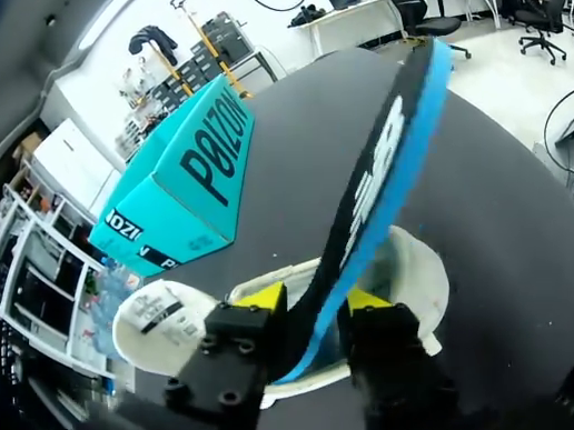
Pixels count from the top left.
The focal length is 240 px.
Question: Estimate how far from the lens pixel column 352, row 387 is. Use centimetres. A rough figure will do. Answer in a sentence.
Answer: In this image, the depth of pixel column 352, row 387 is roughly 16 centimetres.

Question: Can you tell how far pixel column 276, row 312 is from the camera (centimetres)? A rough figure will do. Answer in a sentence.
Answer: Along the camera's viewing axis, pixel column 276, row 312 is 9 centimetres out.

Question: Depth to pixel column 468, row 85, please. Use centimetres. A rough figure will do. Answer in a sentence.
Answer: Along the camera's viewing axis, pixel column 468, row 85 is 120 centimetres out.

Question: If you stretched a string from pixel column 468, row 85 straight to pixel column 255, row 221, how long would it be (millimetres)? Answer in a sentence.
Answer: A straight line from pixel column 468, row 85 to pixel column 255, row 221 would be 1969 millimetres long.

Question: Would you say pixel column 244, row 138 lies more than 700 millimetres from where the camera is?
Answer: No.

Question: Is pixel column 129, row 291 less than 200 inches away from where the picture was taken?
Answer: Yes.

